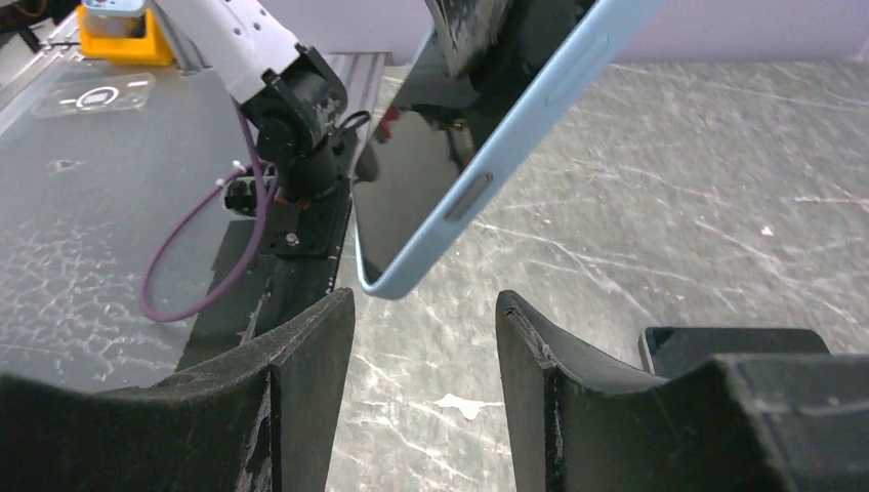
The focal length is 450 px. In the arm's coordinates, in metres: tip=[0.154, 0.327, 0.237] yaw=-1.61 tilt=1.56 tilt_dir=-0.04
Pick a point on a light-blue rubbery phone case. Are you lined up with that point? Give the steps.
Light-blue rubbery phone case: at (442, 230)
Spot straight below the gripper: (425, 299)
Gap right in the image ≈ 0.007 m
Gap up in the image ≈ 0.002 m
Image right, in the arm's axes = (cos(yaw), sin(yaw)) = (cos(-1.61), sin(-1.61)) = (-0.039, -0.999)
Image up, in the arm's axes = (-sin(yaw), cos(yaw)) = (0.999, -0.039)
Move = gap right × image right + gap up × image up = 0.007 × (-0.039, -0.999) + 0.002 × (0.999, -0.039) = (0.002, -0.007) m
Goal = tip + move = (0.154, 0.327) + (0.002, -0.007) = (0.156, 0.320) m
Length of the move = √(0.002² + (-0.007)²) = 0.007 m
Lined up (within 0.02 m)? 0.007 < 0.02, so yes
